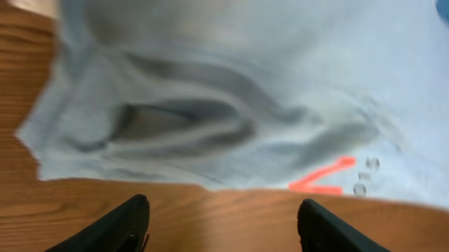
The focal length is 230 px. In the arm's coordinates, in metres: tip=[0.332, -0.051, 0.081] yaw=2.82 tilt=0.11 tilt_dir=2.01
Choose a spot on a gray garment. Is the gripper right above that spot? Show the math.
Gray garment: pixel (191, 98)
Going straight down, the gripper lands at: (216, 115)
Error right in the picture ≈ -0.018 m
Error up in the picture ≈ 0.012 m
Picture right, in the arm's axes = (cos(yaw), sin(yaw)) = (cos(2.82), sin(2.82)) = (-0.949, 0.316)
Picture up, in the arm's axes = (-sin(yaw), cos(yaw)) = (-0.316, -0.949)
Move = error right * picture right + error up * picture up = -0.018 * (-0.949, 0.316) + 0.012 * (-0.316, -0.949) = (0.013, -0.017) m
Goal = tip + move = (0.332, -0.051) + (0.013, -0.017) = (0.345, -0.068) m
Distance to move = sqrt(0.013^2 + (-0.017)^2) = 0.021 m
Lined up (within 0.02 m)? 0.021 >= 0.02, so no
